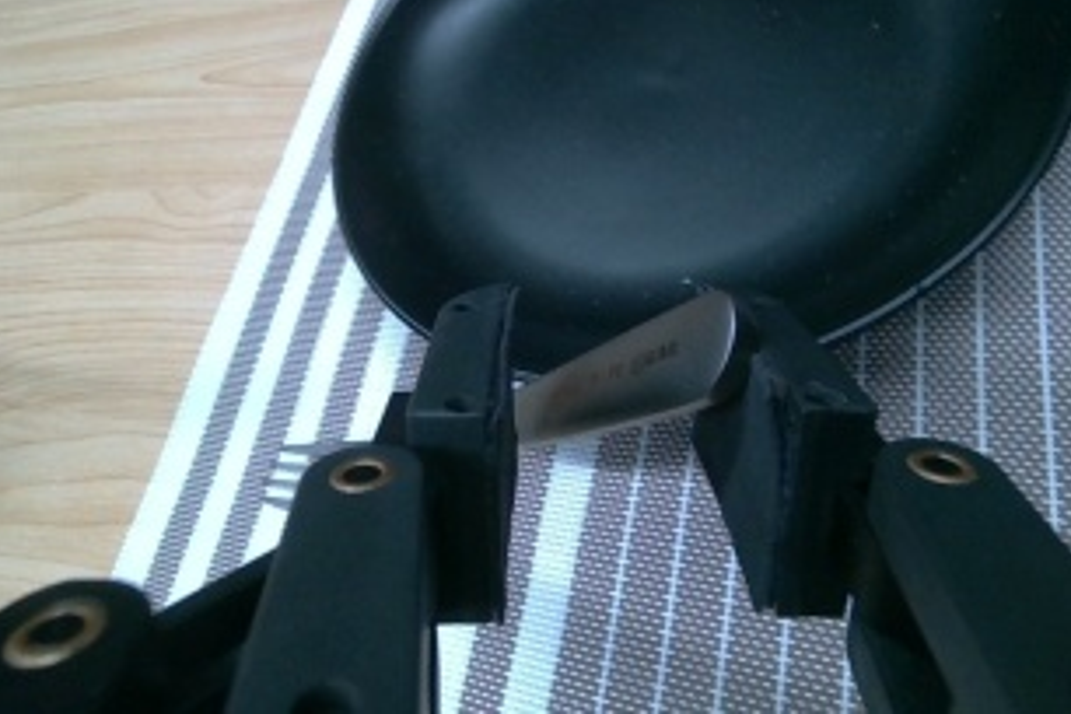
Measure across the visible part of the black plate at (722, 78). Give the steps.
True span ≈ 20.1 cm
Edge pixels: (341, 122), (1069, 122)
Span in pixels = 1069 − 341 = 728 px
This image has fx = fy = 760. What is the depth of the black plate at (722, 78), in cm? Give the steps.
Distance from the camera = focal length × true span / span in pixels = 760 × 20.1 / 728 = 21.0 cm
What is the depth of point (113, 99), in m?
0.361
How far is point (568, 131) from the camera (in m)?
0.238
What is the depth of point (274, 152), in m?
0.300
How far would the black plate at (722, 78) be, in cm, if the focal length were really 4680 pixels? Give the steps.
Distance from the camera = focal length × true span / span in pixels = 4680 × 20.1 / 728 = 129.2 cm
